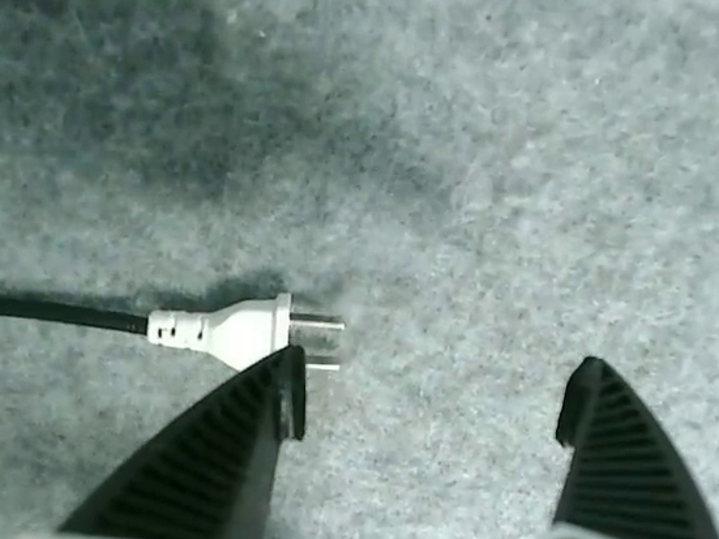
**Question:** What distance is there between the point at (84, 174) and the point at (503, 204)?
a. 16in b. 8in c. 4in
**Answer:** c

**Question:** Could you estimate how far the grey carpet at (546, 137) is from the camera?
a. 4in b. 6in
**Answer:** b

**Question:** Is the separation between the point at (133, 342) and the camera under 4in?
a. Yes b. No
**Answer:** b

